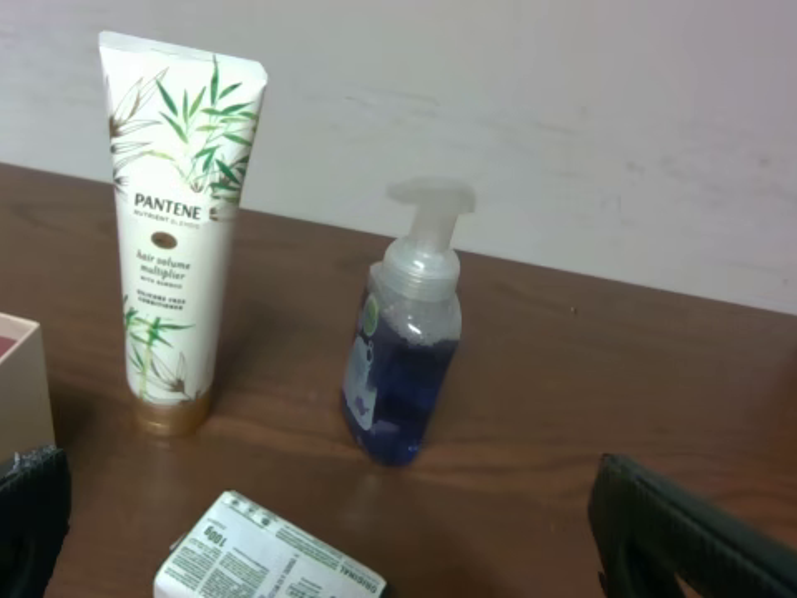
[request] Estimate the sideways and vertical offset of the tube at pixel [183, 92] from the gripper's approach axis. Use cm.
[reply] 6.3 centimeters to the left / 5.5 centimeters up
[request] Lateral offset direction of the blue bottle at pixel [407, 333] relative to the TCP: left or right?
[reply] right
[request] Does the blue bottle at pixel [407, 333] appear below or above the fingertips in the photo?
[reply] above
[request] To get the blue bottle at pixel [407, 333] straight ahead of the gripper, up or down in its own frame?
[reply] down
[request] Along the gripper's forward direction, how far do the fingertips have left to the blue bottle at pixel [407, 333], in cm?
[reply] 17.9 centimeters
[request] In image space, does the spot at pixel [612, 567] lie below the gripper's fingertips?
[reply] yes
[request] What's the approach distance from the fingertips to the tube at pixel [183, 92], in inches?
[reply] 7.1 inches
